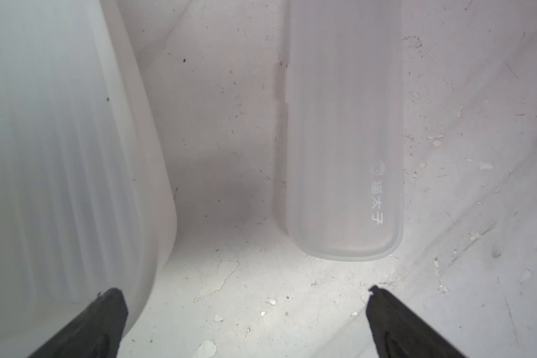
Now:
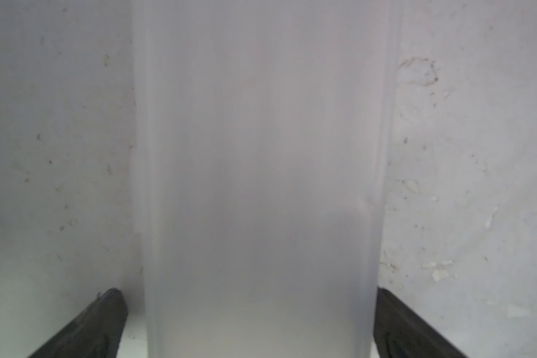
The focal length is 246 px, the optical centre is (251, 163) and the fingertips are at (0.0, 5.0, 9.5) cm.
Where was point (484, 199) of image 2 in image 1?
[454, 102]
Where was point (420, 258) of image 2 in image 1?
[425, 133]
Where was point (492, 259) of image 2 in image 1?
[465, 134]
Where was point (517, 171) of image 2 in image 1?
[468, 88]
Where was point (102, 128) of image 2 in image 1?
[262, 67]
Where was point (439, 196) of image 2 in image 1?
[431, 100]
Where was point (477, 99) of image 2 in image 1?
[441, 54]
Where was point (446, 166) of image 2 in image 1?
[432, 85]
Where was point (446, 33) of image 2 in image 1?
[422, 25]
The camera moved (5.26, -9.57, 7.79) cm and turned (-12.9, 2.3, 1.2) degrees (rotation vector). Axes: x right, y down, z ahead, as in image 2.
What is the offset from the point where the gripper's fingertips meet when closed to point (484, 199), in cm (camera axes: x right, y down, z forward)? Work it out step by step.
Match in image 1: (454, 102)
Lens distortion: small
Corrected for the turn = (454, 102) rotated by (12.9, -2.3, -1.2) degrees = (453, 37)
Shift in y = 37 - 199 = -162 px
Pixels from centre = 37 - 163 = -126 px
Depth = (focal length * move down - pixels from centre * move ahead) / shift = (246 * (-9.57) - (-126) * 7.79) / (-162) = (-2354.22 - (-981.54)) / (-162) = -1372.68 / (-162) = 8.5 cm
Right of the camera = (x - centre x) * depth / focal length = (484 - 251) * 8.5 / 246 = 8.1 cm
Down from the camera = (y - centre y) * depth / focal length = (199 - 163) * 8.5 / 246 = 1.2 cm
From the fingertips = (right, down, depth) - fingertips = (8.1, 1.2, 8.5) - (0.0, 5.0, 9.5) = (8.1, -3.8, -1.0) cm
Between the fingers? no
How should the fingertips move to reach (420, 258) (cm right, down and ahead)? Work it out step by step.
Match in image 1: (425, 133)
Lens distortion: small
Corrected for the turn = (425, 133) rotated by (12.9, -2.3, -1.2) degrees = (418, 72)
Shift in y = 72 - 258 = -186 px
Pixels from centre = 72 - 163 = -91 px
Depth = (focal length * move down - pixels from centre * move ahead) / shift = (246 * (-9.57) - (-91) * 7.79) / (-186) = (-2354.22 - (-708.89)) / (-186) = -1645.33 / (-186) = 8.8 cm
Right of the camera ~ 6.1 cm
Down from the camera ~ 3.2 cm
From the fingertips = (right, down, depth) - fingertips = (6.1, 3.2, 8.8) - (0.0, 5.0, 9.5) = (6.1, -1.8, -0.7) cm
Between the fingers? no
